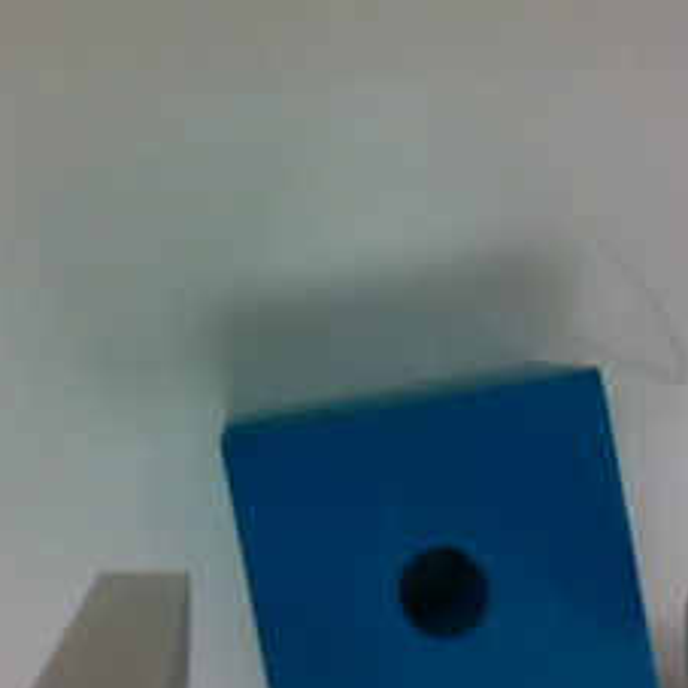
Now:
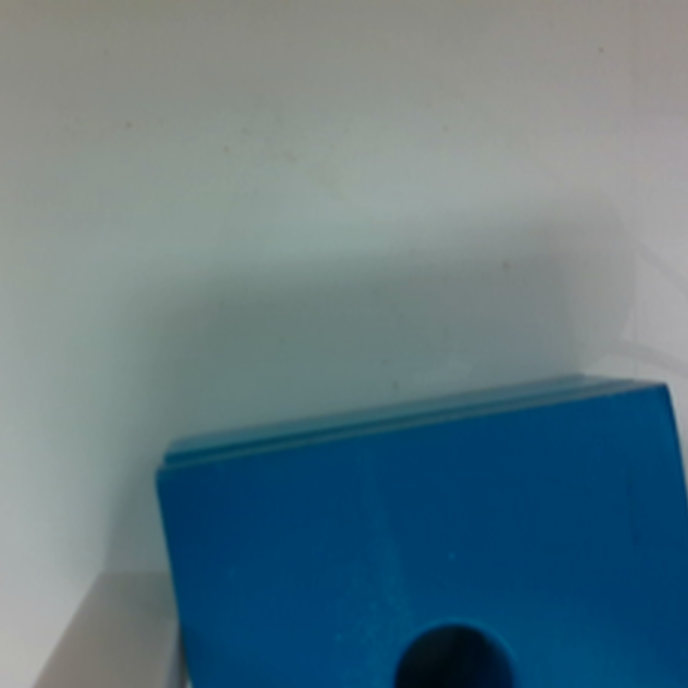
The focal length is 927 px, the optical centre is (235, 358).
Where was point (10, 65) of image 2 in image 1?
[100, 130]
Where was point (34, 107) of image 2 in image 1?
[119, 162]
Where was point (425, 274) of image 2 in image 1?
[421, 285]
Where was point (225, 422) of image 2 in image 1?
[268, 401]
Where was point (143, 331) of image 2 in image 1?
[204, 332]
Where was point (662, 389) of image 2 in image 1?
[594, 372]
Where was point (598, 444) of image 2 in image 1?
[547, 412]
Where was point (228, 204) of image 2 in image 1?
[268, 233]
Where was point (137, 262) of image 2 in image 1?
[199, 279]
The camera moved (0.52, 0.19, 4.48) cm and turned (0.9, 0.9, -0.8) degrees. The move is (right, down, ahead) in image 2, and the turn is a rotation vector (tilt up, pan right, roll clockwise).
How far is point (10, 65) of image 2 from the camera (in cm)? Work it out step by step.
In image 1: (100, 130)
Lens distortion: small
Corrected for the turn = (100, 130) rotated by (-0.9, -0.9, 0.8) degrees = (89, 143)
Shift in x = 89 − 10 = 79 px
Pixels from centre = 89 − 235 = -146 px
Depth = (focal length × move right − pixels from centre × move ahead) / shift = (927 × 0.52 − (-146) × 4.48) / 79 = (482.04 − (-654.08)) / 79 = 1136.12 / 79 = 14.4 cm
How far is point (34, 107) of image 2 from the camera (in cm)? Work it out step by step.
In image 1: (119, 162)
Lens distortion: small
Corrected for the turn = (119, 162) rotated by (-0.9, -0.9, 0.8) degrees = (107, 175)
Shift in x = 107 − 34 = 73 px
Pixels from centre = 107 − 235 = -128 px
Depth = (focal length × move right − pixels from centre × move ahead) / shift = (927 × 0.52 − (-128) × 4.48) / 73 = (482.04 − (-573.44)) / 73 = 1055.48 / 73 = 14.5 cm
